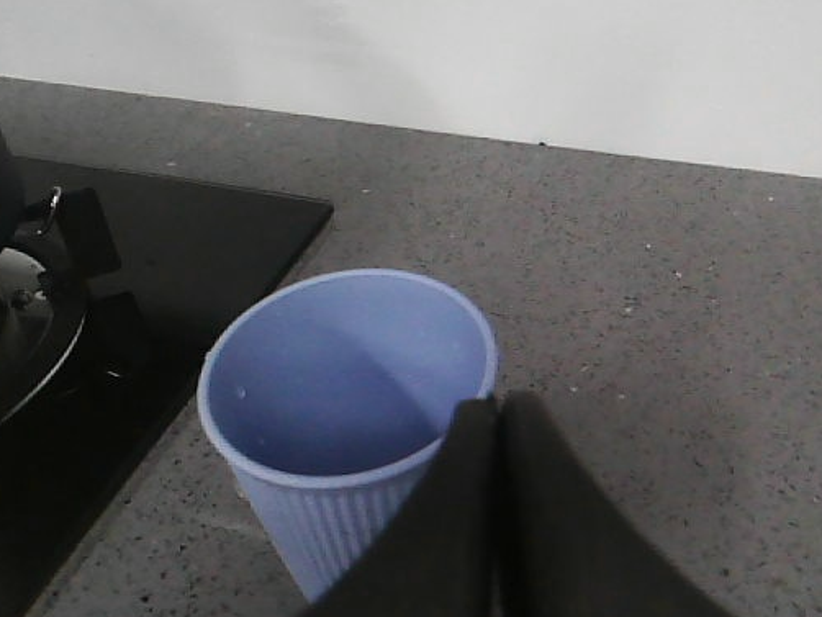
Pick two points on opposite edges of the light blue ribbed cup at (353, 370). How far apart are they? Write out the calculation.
True size ≈ 8.2 cm
Opposite edges: (248, 494), (432, 279)
Size in pixels = √((432 − 248)² + (494 − 279)²) = 283 px
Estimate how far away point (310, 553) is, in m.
0.22
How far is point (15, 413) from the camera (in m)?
0.34
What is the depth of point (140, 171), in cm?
50.7
